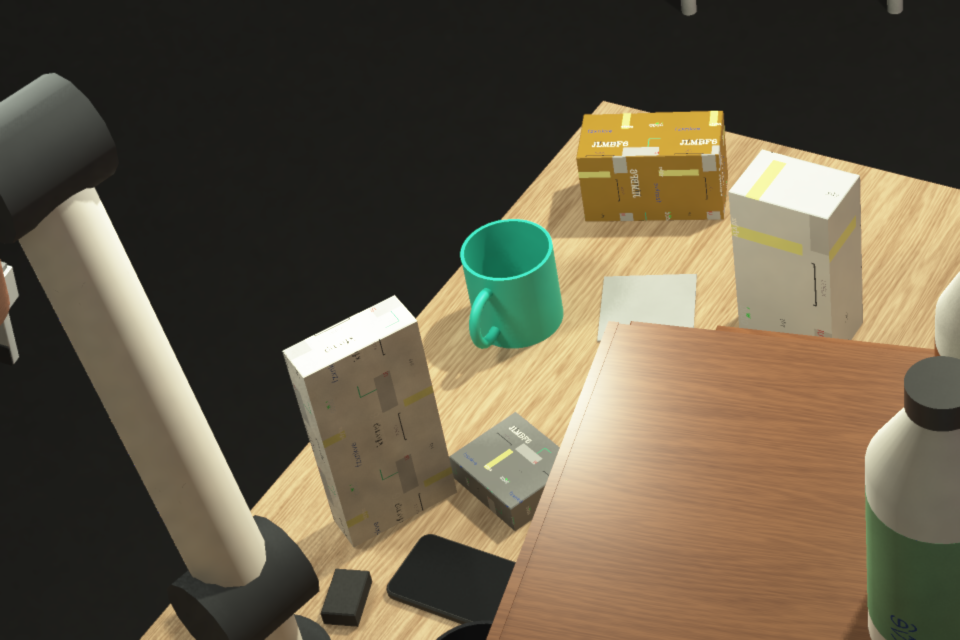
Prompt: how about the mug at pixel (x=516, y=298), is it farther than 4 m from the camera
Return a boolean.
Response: False

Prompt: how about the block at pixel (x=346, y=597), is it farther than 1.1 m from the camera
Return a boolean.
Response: True

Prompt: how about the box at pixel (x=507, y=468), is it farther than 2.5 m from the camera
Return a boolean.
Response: False

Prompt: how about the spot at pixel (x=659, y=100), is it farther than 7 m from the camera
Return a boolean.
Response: False

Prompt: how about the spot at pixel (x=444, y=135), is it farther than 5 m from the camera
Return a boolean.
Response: False

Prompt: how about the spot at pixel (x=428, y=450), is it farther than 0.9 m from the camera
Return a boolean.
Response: True

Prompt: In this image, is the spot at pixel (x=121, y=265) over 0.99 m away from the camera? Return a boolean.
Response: True

